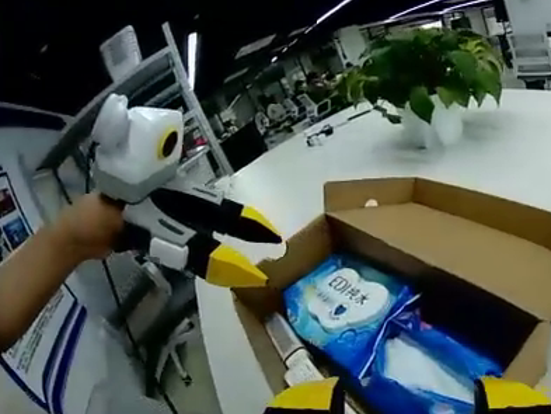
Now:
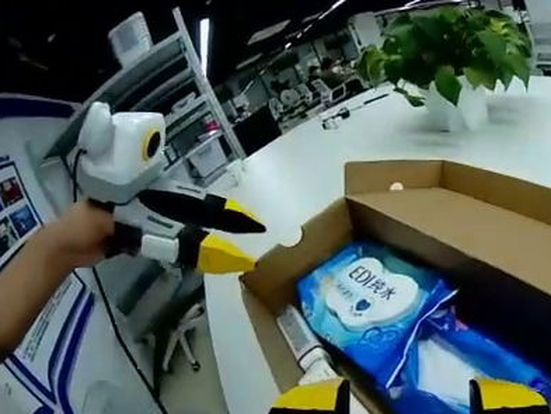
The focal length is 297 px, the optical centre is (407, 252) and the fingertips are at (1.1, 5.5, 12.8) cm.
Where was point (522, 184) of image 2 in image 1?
[487, 198]
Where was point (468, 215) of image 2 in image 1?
[436, 228]
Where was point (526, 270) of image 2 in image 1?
[481, 275]
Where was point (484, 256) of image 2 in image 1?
[443, 264]
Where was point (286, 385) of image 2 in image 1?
[276, 383]
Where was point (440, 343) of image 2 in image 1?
[406, 340]
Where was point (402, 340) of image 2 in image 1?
[372, 338]
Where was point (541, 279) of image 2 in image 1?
[492, 282]
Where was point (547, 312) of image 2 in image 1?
[495, 310]
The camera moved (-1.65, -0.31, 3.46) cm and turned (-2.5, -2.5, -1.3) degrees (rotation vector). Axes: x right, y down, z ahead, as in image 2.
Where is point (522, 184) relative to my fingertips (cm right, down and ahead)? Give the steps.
In image 1: (487, 198)
Lens distortion: too large to triangulate
Depth ~ 31.0 cm
Right of the camera ~ 12.9 cm
Down from the camera ~ -7.6 cm
From the fingertips = (right, down, depth) - fingertips = (12.9, -7.6, 31.0) - (1.1, 5.5, 12.8) = (11.8, -13.1, 18.2) cm
Would closing now pinch that exact spot? no
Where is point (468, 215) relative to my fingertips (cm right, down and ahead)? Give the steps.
In image 1: (436, 228)
Lens distortion: too large to triangulate
Depth ~ 29.5 cm
Right of the camera = (x - centre x) * depth / focal length = (468 - 407) * 29.5 / 297 = 6.1 cm
Down from the camera = (y - centre y) * depth / focal length = (215 - 252) * 29.5 / 297 = -3.7 cm
From the fingertips = (right, down, depth) - fingertips = (6.1, -3.7, 29.5) - (1.1, 5.5, 12.8) = (5.0, -9.2, 16.7) cm
Would closing now pinch that exact spot? no
